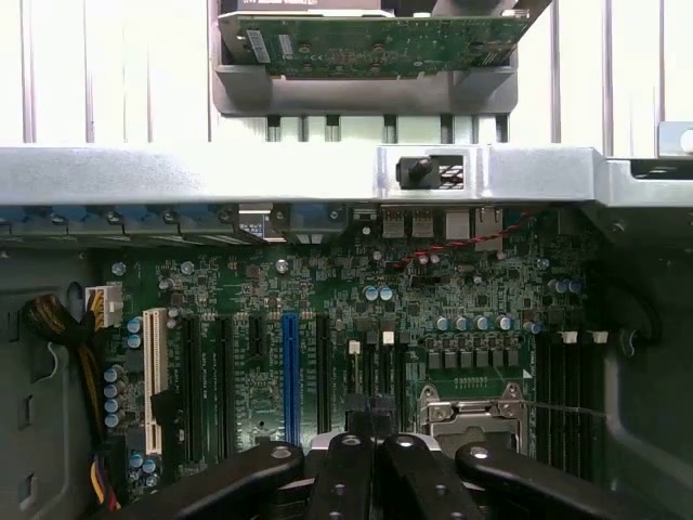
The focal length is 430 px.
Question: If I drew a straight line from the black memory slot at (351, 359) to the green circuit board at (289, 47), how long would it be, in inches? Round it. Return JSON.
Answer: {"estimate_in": 7}

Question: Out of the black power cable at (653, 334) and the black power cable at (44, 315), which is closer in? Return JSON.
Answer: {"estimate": "black power cable at (44, 315)"}

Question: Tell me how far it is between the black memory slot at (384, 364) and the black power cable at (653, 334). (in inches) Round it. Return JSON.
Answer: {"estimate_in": 6}

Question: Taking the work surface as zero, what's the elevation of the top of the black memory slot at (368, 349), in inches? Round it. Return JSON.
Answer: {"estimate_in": 1}

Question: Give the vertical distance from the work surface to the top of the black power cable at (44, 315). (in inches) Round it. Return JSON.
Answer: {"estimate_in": 3}

